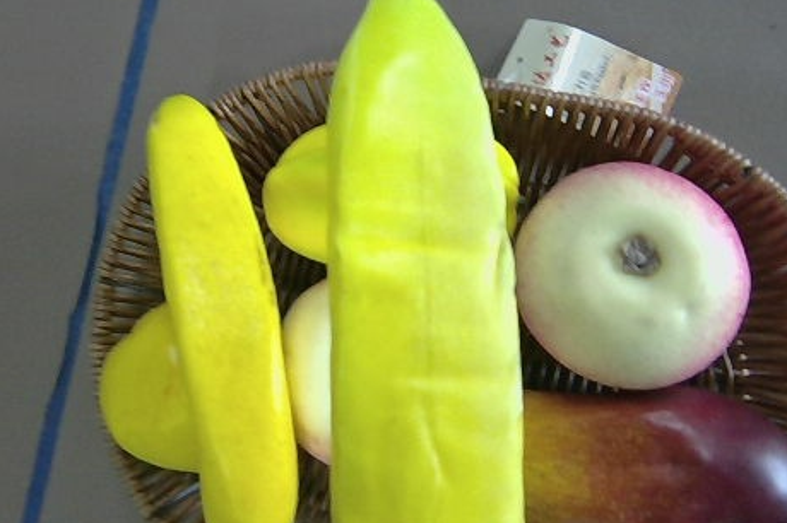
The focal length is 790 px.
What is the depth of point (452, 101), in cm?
12.8
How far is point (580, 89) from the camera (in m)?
0.344
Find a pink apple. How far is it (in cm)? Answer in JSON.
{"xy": [632, 264], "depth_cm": 26.5}
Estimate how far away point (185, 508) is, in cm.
33.4
